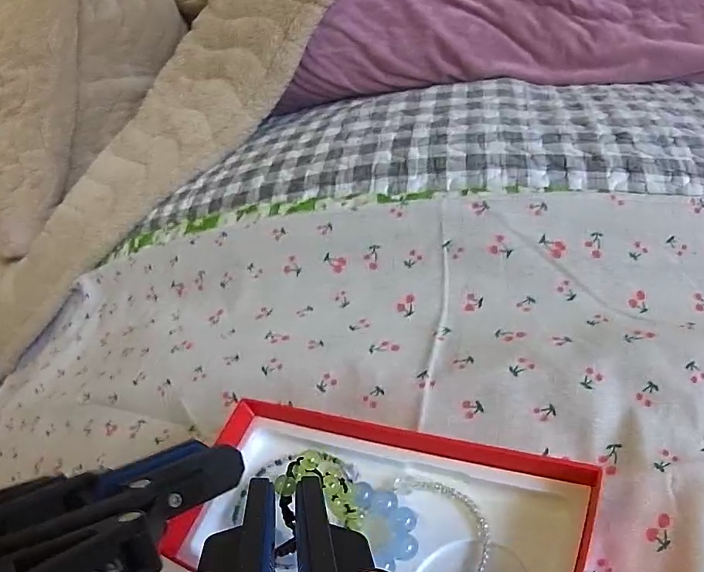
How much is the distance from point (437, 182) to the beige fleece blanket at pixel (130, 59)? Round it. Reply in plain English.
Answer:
Straight-line distance, point (437, 182) to the beige fleece blanket at pixel (130, 59): 63 cm.
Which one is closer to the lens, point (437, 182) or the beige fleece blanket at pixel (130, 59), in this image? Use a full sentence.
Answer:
For point (437, 182) versus the beige fleece blanket at pixel (130, 59), closer to the camera is point (437, 182).
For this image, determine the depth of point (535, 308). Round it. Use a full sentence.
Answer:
From the viewpoint of this photo, point (535, 308) is 29 cm away.
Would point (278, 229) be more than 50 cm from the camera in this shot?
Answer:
Nope.
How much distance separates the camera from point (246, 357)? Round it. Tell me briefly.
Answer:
From the lens, point (246, 357) is about 31 cm away.
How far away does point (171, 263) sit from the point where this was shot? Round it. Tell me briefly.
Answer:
Along the camera's viewing axis, point (171, 263) is 42 cm out.
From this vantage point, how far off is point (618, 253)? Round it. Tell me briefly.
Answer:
The camera's distance to point (618, 253) comes out to 28 cm.
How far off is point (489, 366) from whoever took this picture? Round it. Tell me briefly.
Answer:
From the lens, point (489, 366) is about 26 cm away.
